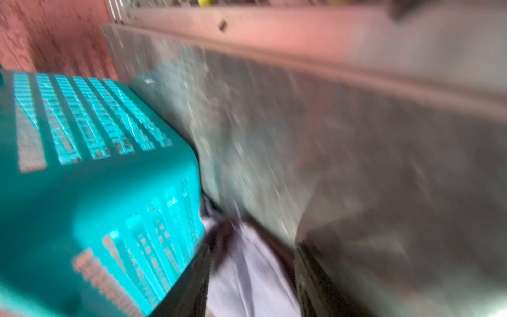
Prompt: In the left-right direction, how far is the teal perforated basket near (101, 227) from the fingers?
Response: left: 3.2 in

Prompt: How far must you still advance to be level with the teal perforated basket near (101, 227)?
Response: 0.3 in

